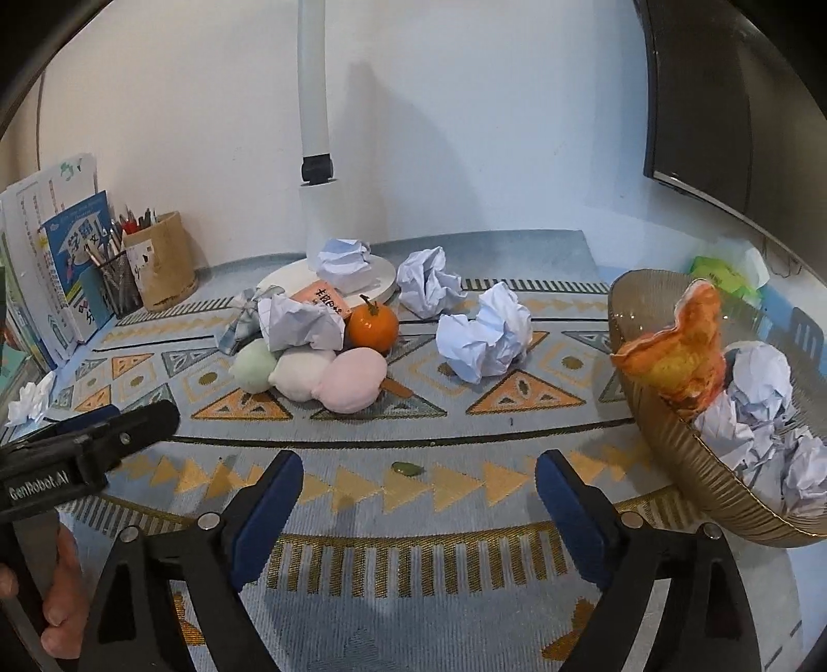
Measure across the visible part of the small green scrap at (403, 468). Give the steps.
True size: about 1.8 cm
Endpoints: (391, 465), (422, 473)
Size in pixels = sqrt((422 - 391)^2 + (473 - 465)^2) = 32 px
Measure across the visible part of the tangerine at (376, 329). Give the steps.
True size: about 4.0 cm
Endpoints: (348, 317), (397, 338)
Size in pixels = sqrt((397 - 348)^2 + (338 - 317)^2) = 53 px
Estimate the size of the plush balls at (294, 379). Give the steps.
True size: about 3.4 cm
Endpoints: (285, 397), (311, 350)
Size in pixels = sqrt((311 - 285)^2 + (397 - 350)^2) = 54 px
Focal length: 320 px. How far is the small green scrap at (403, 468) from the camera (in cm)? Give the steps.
Depth = focal length * true size / size in pixels = 320 * 1.8 / 32 = 18.0 cm
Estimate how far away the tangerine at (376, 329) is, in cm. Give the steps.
Depth = focal length * true size / size in pixels = 320 * 4.0 / 53 = 24.2 cm
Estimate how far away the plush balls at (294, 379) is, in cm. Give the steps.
Depth = focal length * true size / size in pixels = 320 * 3.4 / 54 = 20.1 cm
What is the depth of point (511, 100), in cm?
27.4
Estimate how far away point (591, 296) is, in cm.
32.4
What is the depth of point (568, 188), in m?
0.345
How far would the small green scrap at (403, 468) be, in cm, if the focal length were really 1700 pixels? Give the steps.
Depth = focal length * true size / size in pixels = 1700 * 1.8 / 32 = 95.6 cm
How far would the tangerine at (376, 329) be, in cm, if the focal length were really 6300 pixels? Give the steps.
Depth = focal length * true size / size in pixels = 6300 * 4.0 / 53 = 475.5 cm
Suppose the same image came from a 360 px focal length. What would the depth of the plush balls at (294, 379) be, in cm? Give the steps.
Depth = focal length * true size / size in pixels = 360 * 3.4 / 54 = 22.7 cm
